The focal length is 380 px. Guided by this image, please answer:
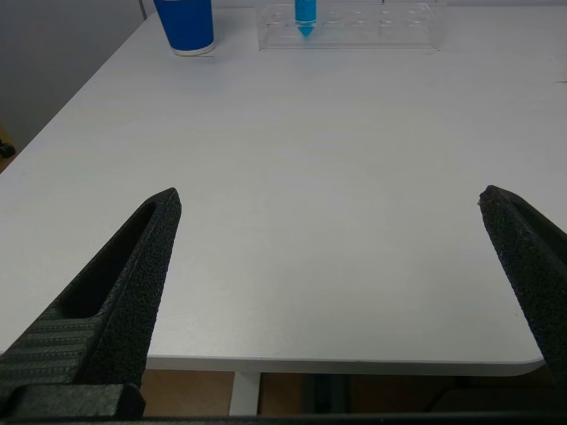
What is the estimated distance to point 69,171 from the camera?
1.318ft

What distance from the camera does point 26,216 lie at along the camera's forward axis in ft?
1.176

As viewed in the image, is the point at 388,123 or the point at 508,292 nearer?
the point at 508,292

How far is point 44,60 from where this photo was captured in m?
0.792

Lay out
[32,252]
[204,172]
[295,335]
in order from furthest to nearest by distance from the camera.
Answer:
1. [204,172]
2. [32,252]
3. [295,335]

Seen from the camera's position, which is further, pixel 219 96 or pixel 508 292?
pixel 219 96

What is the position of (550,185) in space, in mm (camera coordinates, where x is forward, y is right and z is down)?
(346, 255, -26)

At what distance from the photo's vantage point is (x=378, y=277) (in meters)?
0.287

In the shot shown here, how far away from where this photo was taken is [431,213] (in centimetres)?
32.8

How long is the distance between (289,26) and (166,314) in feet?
1.420

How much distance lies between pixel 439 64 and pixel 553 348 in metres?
0.496

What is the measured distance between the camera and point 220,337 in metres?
0.263

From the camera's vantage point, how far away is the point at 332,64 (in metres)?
0.508

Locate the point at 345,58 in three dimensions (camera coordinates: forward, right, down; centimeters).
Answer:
(51.7, 8.5, -21.2)

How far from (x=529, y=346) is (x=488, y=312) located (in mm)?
31

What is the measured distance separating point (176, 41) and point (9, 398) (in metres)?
0.530

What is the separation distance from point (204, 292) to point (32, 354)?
0.222 meters

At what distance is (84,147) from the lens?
42.7 cm

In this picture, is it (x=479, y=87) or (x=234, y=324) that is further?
(x=479, y=87)

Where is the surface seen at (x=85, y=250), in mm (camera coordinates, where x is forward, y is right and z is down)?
(325, -164, 32)

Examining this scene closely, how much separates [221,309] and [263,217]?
94 millimetres

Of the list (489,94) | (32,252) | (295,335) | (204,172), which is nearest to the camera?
(295,335)

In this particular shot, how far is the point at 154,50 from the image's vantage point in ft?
1.851
